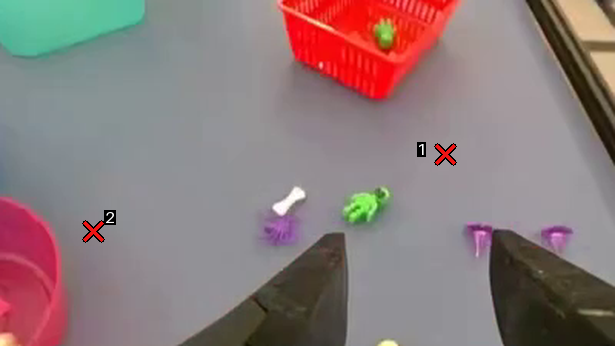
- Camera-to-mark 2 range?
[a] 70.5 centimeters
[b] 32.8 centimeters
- b
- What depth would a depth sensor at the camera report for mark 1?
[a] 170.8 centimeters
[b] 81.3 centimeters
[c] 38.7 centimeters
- c
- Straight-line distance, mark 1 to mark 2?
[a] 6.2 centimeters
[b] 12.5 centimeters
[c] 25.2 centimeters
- c
